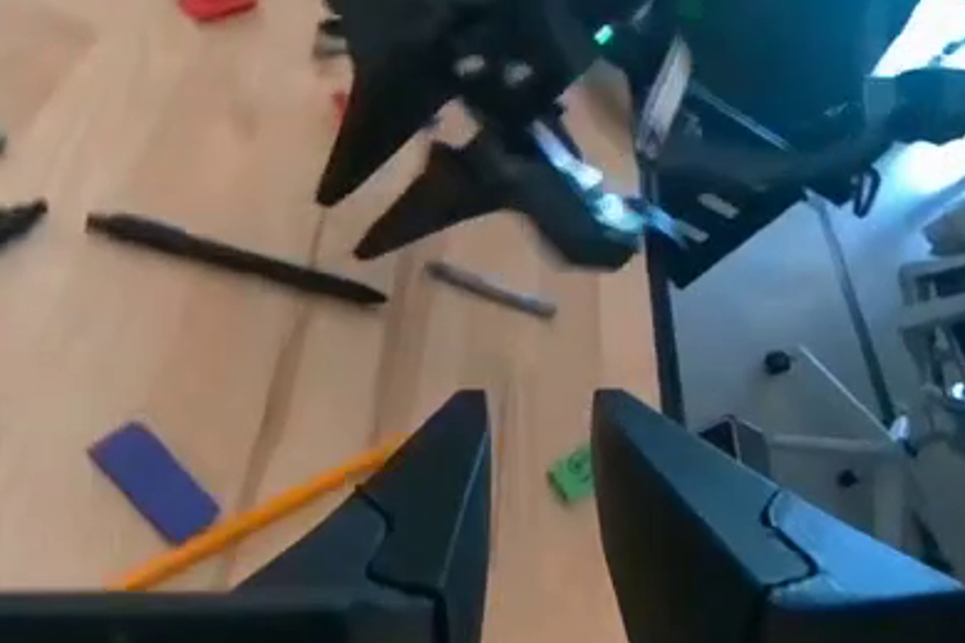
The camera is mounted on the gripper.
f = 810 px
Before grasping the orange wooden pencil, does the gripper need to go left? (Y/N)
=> Y
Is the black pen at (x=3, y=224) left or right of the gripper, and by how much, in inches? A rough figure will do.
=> Seen from the wrist camera, the black pen at (x=3, y=224) is offset from the fingertips by 8 inches left.
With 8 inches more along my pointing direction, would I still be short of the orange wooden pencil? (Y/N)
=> N
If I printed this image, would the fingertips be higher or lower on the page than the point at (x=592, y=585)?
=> The fingertips are higher in the image.
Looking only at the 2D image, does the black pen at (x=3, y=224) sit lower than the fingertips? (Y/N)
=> N.
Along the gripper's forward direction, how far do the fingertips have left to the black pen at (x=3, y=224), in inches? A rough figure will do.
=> To be level with the black pen at (x=3, y=224), the gripper must still advance 9 inches.
